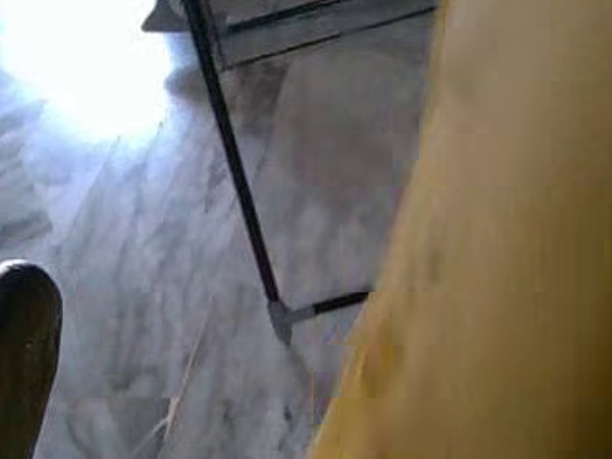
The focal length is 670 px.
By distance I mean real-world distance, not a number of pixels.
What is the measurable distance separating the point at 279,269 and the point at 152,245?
22.8cm

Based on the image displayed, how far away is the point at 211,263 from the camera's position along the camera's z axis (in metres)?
1.029

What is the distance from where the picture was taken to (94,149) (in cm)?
128.2

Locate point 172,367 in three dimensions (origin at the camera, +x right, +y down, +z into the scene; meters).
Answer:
(-0.185, 0.192, 0.911)

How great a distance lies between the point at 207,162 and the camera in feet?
3.928

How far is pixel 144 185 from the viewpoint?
3.884 ft

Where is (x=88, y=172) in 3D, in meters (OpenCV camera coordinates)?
(-0.409, -0.107, 1.237)

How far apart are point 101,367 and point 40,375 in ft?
2.953

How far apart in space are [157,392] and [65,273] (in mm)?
304

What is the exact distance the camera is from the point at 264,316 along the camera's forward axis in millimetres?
948

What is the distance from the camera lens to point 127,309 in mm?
993

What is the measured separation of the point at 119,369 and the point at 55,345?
0.882 metres

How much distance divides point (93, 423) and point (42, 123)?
29.62 inches

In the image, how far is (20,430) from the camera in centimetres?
7.8

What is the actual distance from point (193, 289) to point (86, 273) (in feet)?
0.644

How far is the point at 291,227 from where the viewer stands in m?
1.051

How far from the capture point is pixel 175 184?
1.173 metres

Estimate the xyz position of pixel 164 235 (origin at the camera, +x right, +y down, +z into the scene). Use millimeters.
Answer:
(-233, 10, 1090)
